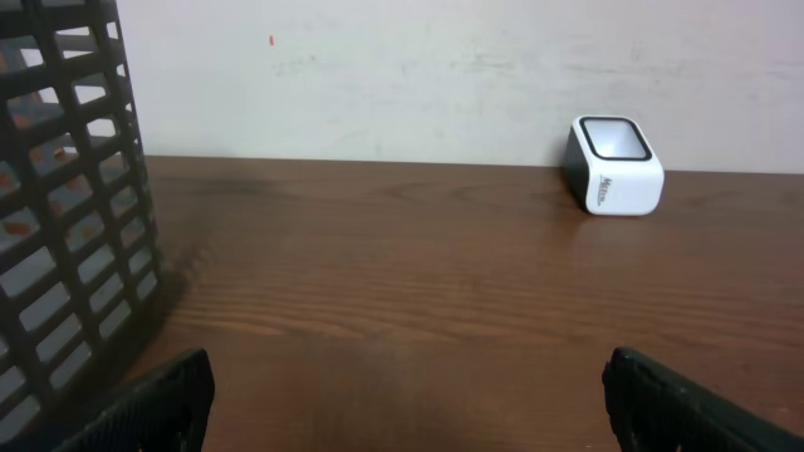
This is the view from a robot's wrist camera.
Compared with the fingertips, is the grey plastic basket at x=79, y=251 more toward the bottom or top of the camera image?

Top.

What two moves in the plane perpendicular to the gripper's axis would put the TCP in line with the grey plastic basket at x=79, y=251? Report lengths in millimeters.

left by 180 / down by 39

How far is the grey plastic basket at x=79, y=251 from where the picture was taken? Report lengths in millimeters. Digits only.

224

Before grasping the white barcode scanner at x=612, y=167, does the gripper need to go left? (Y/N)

N.

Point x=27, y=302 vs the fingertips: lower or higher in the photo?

Higher.

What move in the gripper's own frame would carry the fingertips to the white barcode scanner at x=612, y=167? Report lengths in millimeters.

right by 236 / down by 71 / forward by 375

